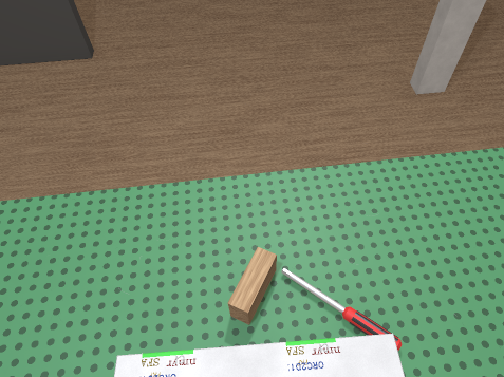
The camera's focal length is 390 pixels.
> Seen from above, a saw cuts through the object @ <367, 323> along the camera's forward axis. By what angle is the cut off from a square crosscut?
Around 37°
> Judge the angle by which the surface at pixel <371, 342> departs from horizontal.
Around 0°
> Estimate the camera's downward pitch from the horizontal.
Around 53°
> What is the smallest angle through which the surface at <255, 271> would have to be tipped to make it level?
Around 0°
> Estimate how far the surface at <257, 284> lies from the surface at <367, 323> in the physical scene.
Around 0.11 m
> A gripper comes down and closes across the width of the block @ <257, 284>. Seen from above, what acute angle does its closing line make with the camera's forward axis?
Around 64°
